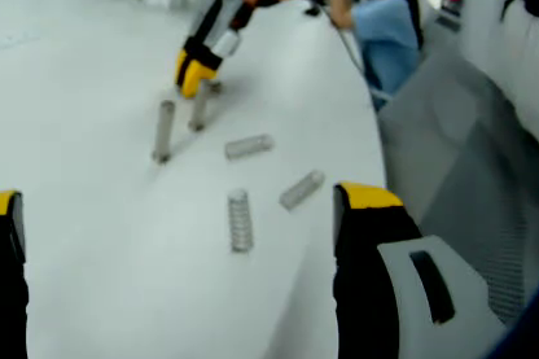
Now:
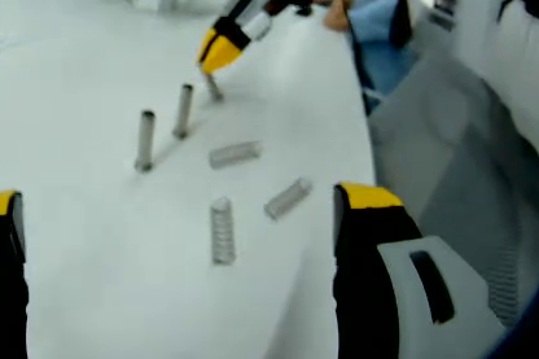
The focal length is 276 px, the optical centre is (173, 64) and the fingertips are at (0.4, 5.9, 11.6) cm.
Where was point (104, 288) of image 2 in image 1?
[117, 280]
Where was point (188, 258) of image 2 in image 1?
[203, 249]
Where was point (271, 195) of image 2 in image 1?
[285, 186]
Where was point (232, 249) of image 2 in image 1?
[250, 237]
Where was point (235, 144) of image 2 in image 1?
[248, 137]
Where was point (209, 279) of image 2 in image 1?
[225, 268]
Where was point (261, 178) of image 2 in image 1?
[274, 170]
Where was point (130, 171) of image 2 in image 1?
[145, 163]
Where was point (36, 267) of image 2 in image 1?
[41, 264]
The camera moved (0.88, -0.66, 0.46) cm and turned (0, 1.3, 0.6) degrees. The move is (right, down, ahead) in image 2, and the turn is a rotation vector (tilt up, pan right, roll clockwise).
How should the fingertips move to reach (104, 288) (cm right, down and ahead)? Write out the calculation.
In image 1: (117, 280)
Lens distortion: too large to triangulate
Estimated depth: about 12.3 cm
Right of the camera: about -4.2 cm
Down from the camera: about 13.7 cm
From the fingertips = (right, down, depth) - fingertips = (-4.2, 13.7, 12.3) - (0.4, 5.9, 11.6) = (-4.6, 7.8, 0.7) cm
Would closing now pinch that exact spot? no
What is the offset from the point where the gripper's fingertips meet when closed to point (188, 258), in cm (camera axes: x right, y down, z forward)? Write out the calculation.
In image 1: (203, 249)
Lens distortion: too large to triangulate
Estimated depth: about 15.2 cm
Right of the camera: about 1.0 cm
Down from the camera: about 13.1 cm
From the fingertips = (right, down, depth) - fingertips = (1.0, 13.1, 15.2) - (0.4, 5.9, 11.6) = (0.6, 7.2, 3.6) cm
Would closing now pinch that exact spot? no
